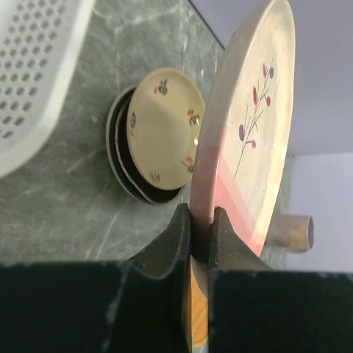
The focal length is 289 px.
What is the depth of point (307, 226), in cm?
69.8
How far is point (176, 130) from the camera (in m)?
0.40
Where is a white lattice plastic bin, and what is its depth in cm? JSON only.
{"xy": [17, 89], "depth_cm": 20.3}
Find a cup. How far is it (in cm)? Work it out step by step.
Position in the image: (290, 233)
Opposite edges: (288, 251), (291, 215)
Size in pixels = √((291 - 288)² + (251 - 215)²) = 36 px
Physical size ≈ 9.4 cm
Depth = focal length · physical size / size in pixels = 289 · 9.4 / 36 = 75.5 cm
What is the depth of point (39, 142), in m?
0.18
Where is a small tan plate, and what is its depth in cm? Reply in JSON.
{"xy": [163, 132], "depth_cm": 37.7}
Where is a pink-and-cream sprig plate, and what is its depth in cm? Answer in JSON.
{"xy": [244, 136], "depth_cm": 17.4}
